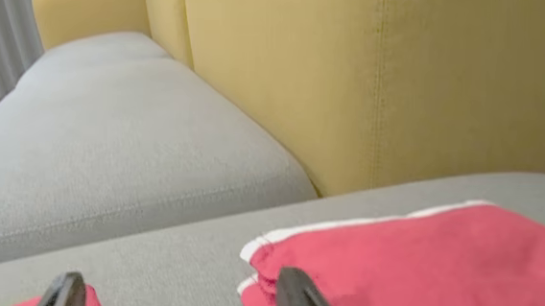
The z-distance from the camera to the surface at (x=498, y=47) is 53.2cm.
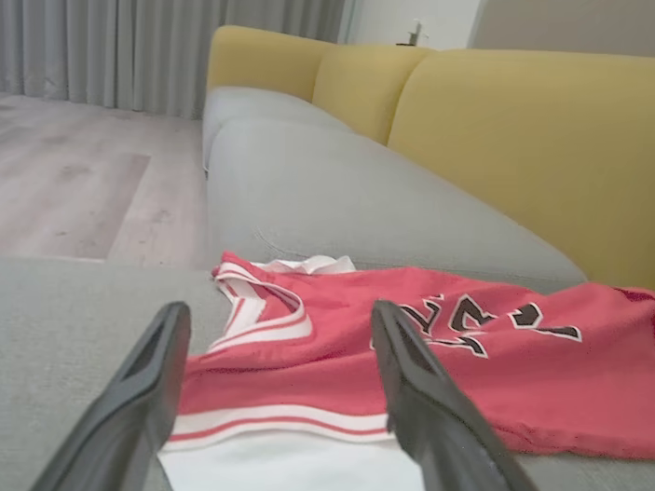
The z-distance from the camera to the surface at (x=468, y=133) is 121.3cm.
